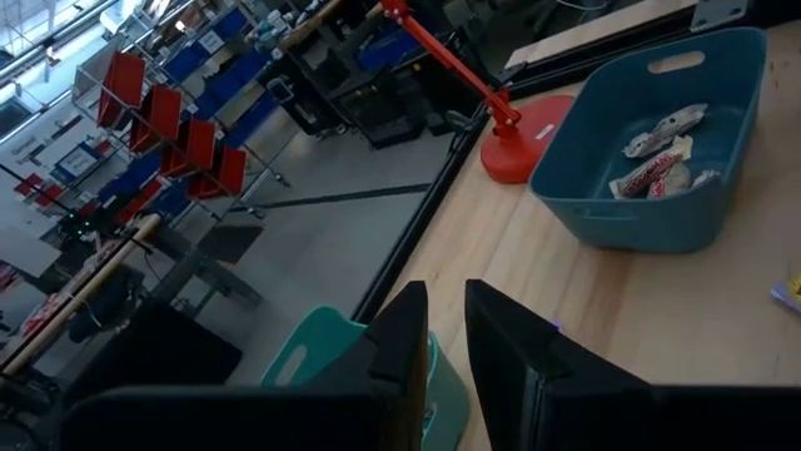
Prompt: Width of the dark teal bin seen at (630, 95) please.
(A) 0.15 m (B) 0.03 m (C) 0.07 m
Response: A

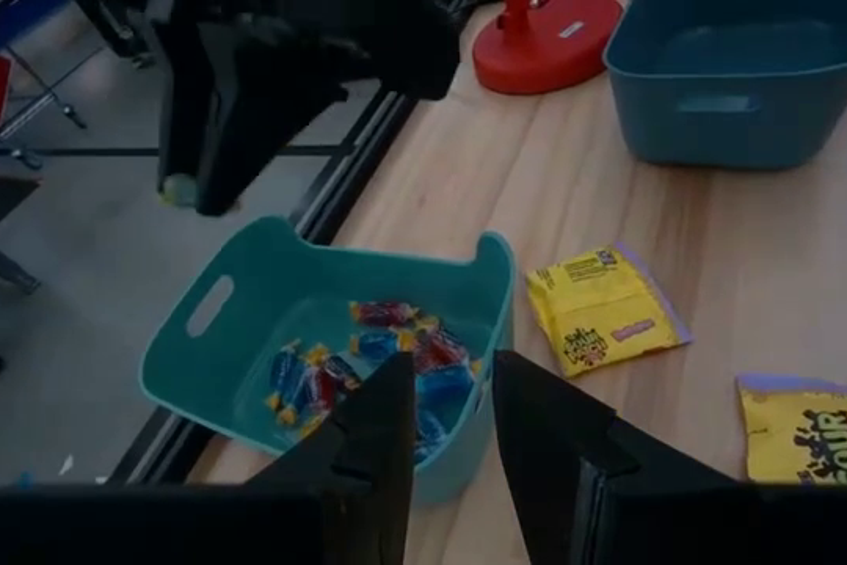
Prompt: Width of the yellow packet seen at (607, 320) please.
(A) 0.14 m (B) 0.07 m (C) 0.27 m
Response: B

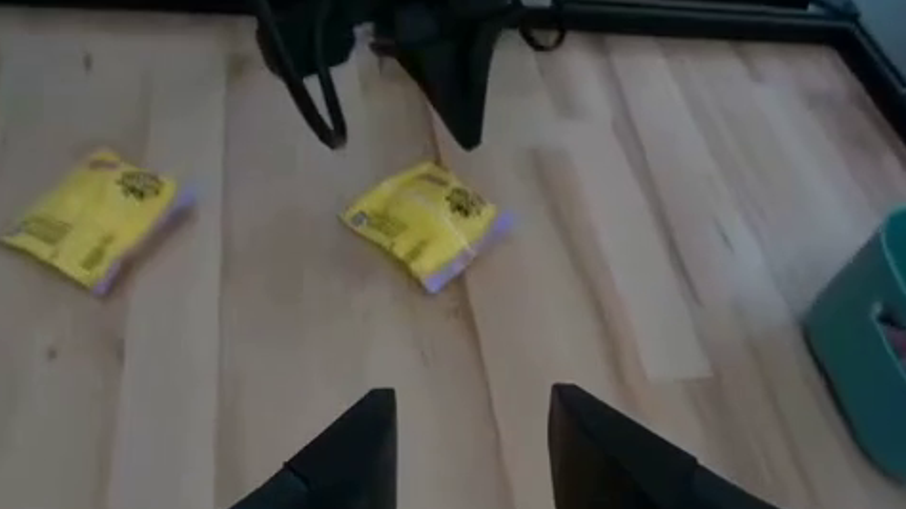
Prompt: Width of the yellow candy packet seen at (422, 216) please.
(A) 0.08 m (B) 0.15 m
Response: A

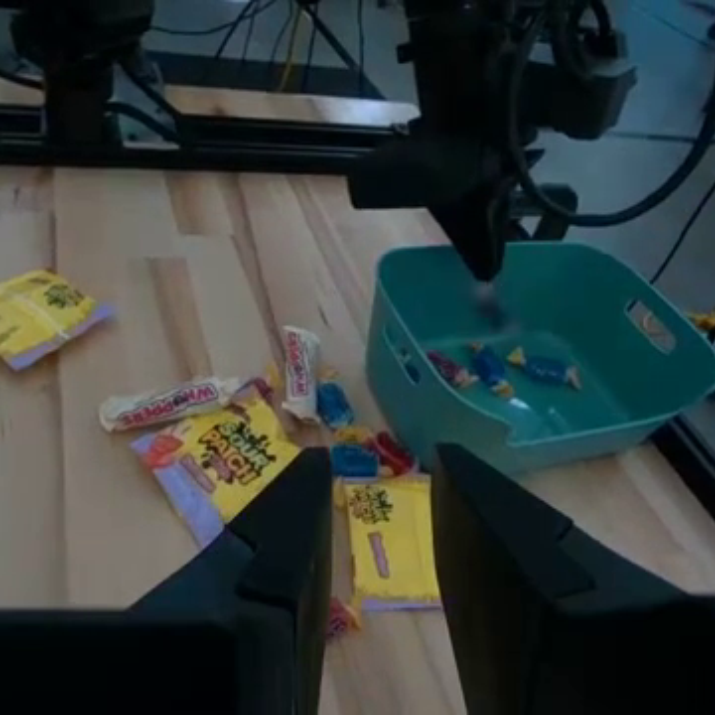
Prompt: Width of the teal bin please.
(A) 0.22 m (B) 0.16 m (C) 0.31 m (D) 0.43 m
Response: A

